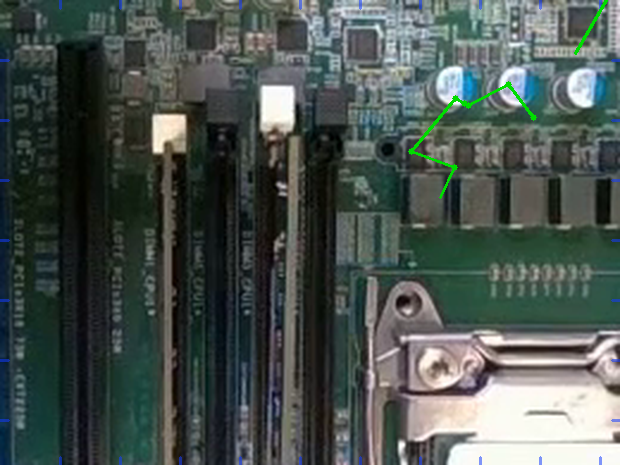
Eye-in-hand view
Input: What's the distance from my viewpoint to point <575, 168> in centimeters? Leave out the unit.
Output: 20.4
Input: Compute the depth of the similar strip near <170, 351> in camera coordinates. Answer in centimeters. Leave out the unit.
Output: 17.5
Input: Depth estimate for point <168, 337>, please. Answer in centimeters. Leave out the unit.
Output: 17.0
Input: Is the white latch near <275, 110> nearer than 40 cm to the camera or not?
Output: Yes
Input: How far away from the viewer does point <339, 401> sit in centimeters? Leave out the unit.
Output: 19.8
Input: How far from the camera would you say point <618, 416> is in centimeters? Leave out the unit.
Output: 20.2
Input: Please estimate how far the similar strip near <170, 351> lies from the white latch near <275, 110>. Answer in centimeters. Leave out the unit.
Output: 4.9
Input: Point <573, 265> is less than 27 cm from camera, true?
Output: Yes
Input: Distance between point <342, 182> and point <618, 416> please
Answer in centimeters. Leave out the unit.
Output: 7.5
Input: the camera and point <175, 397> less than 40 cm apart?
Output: Yes
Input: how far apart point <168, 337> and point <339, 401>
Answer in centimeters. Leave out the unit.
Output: 4.6
